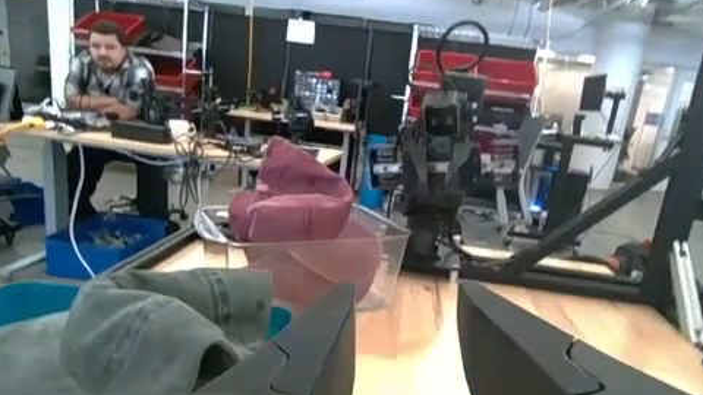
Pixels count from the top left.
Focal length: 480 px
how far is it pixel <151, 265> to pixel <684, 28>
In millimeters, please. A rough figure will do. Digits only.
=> 5238
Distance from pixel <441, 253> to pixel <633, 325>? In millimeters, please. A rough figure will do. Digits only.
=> 289
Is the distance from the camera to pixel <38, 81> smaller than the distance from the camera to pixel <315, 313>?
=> nope
